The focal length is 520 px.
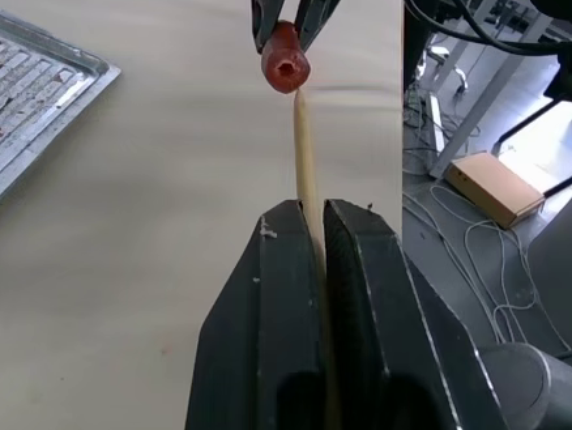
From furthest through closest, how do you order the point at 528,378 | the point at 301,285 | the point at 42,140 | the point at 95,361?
1. the point at 528,378
2. the point at 42,140
3. the point at 95,361
4. the point at 301,285

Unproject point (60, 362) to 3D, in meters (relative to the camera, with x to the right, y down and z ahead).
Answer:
(-0.074, 0.048, 0.168)

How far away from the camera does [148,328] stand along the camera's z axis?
0.19 metres

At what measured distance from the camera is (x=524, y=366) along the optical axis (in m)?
0.38

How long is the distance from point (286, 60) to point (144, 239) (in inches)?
3.79

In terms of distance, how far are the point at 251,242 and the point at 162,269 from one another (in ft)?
0.45

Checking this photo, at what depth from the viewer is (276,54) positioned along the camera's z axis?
182 millimetres

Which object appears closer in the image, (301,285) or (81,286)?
(301,285)

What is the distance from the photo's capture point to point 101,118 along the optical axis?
0.868 feet

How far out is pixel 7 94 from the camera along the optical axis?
0.25 meters

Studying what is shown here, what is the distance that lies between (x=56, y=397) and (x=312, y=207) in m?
0.11

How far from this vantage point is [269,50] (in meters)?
0.19

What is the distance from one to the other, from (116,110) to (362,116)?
0.17 m

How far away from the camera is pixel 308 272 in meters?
0.07

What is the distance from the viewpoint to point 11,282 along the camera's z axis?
18.2 cm

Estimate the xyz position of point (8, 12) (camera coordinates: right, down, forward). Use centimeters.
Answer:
(-17.6, -12.8, 31.0)

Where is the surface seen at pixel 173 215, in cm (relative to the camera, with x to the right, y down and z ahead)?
(-5.2, 0.0, 23.3)

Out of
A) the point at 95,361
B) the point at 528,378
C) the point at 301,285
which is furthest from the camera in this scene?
the point at 528,378

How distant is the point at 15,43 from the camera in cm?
28.1

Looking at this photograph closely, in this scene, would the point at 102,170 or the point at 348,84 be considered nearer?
the point at 102,170

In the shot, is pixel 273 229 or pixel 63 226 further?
pixel 63 226

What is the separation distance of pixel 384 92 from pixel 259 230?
0.36 metres

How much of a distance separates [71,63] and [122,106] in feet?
0.14
